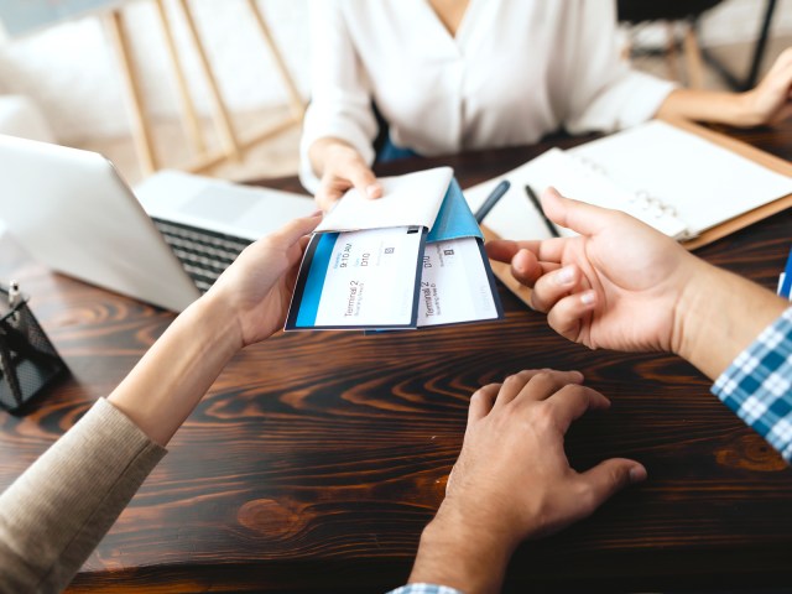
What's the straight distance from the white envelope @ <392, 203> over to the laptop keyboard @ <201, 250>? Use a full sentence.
Going straight from the white envelope @ <392, 203> to the laptop keyboard @ <201, 250> covers 27.1 centimetres.
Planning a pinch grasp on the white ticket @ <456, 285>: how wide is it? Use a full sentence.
Width-wise, the white ticket @ <456, 285> comes in at 6.5 centimetres.
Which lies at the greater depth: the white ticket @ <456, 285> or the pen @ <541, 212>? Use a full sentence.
Measured from the camera, the farther of the white ticket @ <456, 285> and the pen @ <541, 212> is the pen.
